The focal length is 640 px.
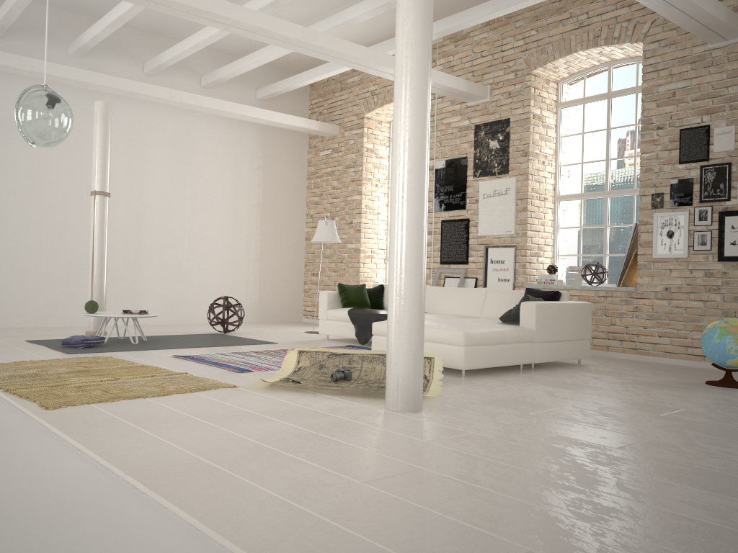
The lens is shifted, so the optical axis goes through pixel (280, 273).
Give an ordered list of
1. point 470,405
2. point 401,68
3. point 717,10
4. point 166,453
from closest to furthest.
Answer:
point 166,453, point 401,68, point 470,405, point 717,10

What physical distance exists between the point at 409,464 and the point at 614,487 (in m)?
0.85

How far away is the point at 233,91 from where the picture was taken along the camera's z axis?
11482 mm

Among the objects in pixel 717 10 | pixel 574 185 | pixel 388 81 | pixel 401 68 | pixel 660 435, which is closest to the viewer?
pixel 660 435

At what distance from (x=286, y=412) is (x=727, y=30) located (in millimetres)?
6183

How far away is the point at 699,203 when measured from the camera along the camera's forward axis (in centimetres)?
701

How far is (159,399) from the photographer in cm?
430

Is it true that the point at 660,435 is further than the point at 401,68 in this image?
No

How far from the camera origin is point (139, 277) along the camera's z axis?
1045 cm

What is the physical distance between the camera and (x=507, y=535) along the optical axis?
2.14 m

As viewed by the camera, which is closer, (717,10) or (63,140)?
(63,140)

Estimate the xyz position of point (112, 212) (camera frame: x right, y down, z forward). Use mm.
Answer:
(-2652, -957, 10163)

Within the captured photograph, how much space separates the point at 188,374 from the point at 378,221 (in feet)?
22.6

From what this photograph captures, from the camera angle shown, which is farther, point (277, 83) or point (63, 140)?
point (277, 83)

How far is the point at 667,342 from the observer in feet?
23.7

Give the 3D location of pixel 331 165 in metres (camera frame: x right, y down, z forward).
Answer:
(0.95, -1.99, 11.92)

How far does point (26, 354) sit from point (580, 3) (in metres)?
7.82

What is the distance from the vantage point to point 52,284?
9613 millimetres

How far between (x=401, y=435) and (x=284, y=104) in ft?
31.5

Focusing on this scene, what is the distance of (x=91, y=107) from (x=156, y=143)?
117 centimetres

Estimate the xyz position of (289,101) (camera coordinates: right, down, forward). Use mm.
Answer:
(170, -3263, 12227)

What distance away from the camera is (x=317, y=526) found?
7.12ft

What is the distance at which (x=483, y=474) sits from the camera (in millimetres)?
2825
